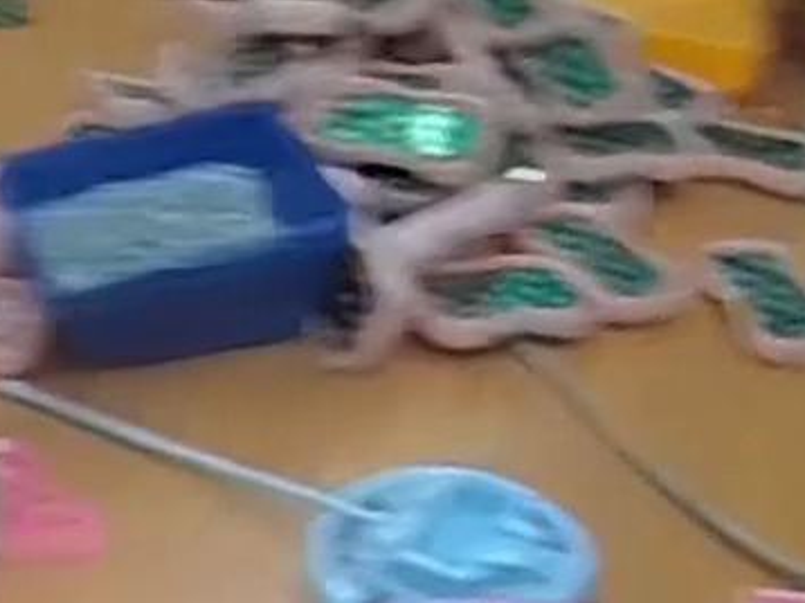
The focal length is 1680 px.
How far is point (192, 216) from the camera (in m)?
0.71
